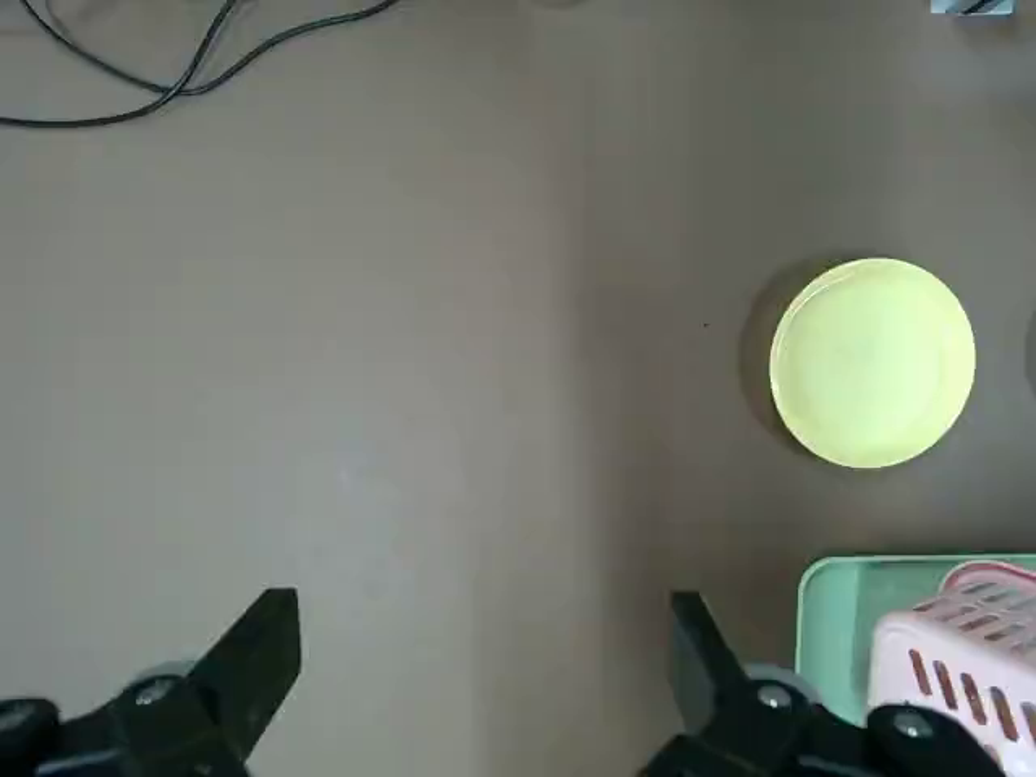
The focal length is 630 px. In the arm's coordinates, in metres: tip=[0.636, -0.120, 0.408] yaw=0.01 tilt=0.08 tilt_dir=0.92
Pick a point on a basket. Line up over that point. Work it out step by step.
Basket: pixel (955, 654)
Where the gripper would land: (498, 423)
Offset right in the picture ≈ 0.267 m
Offset up in the picture ≈ -0.115 m
Picture right, in the arm's axes = (cos(yaw), sin(yaw)) = (cos(0.01), sin(0.01)) = (1.000, 0.010)
Picture up, in the arm's axes = (-sin(yaw), cos(yaw)) = (-0.010, 1.000)
Move = offset right × picture right + offset up × picture up = 0.267 × (1.000, 0.010) + (-0.115) × (-0.010, 1.000) = (0.268, -0.112) m
Target = tip + move = (0.636, -0.120) + (0.268, -0.112) = (0.904, -0.232) m
Distance to move = √(0.268² + (-0.112)²) = 0.290 m
Already lined up (within 0.02 m)? 0.290 ≥ 0.02, so no
